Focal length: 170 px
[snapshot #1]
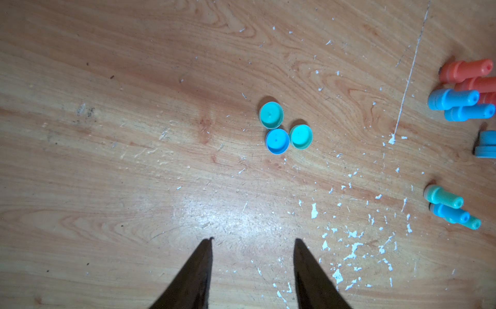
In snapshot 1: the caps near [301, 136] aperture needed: 27 mm
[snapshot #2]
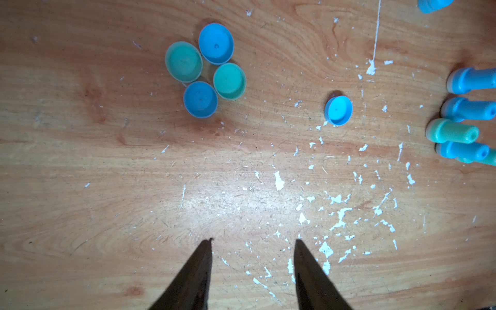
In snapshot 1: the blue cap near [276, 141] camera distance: 194 mm
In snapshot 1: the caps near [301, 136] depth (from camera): 199 mm
